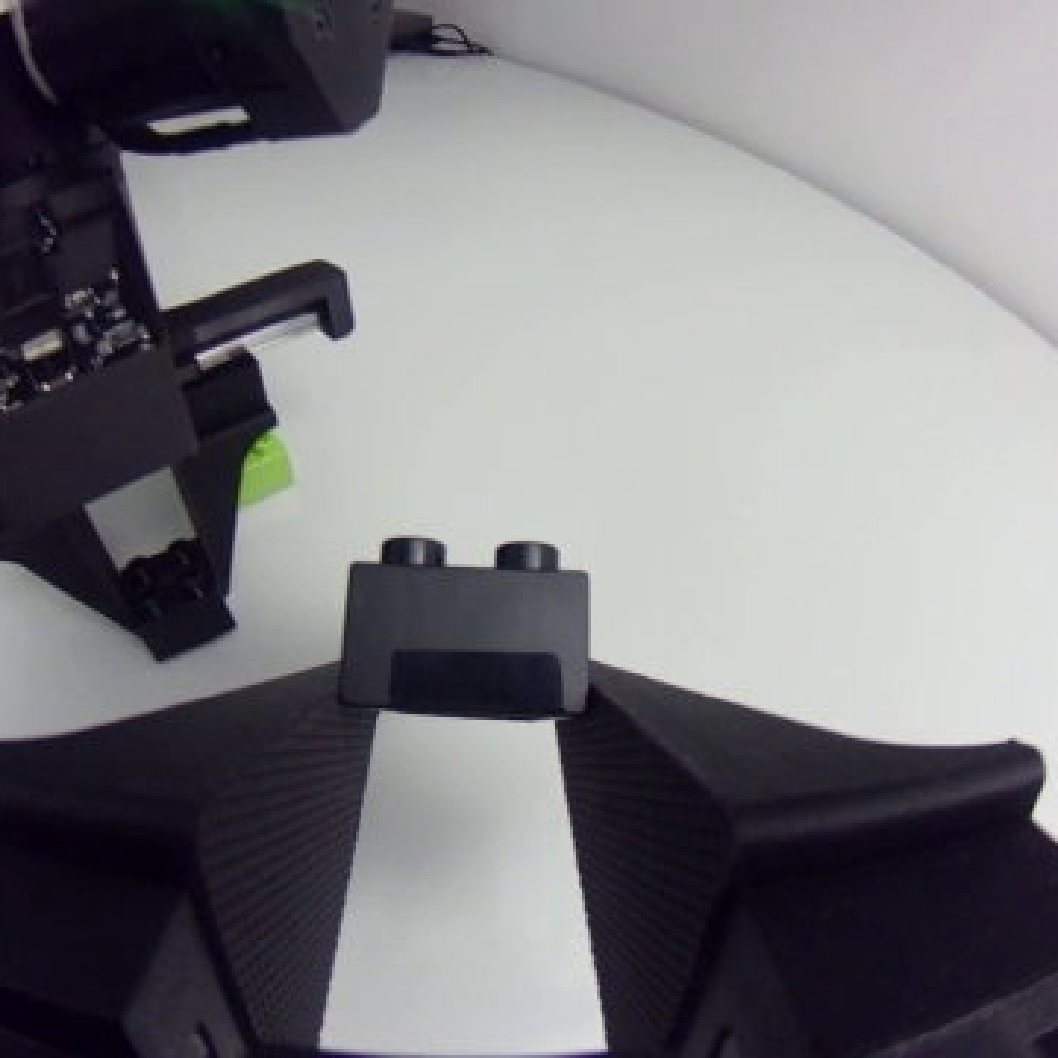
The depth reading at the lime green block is 25.3 centimetres.
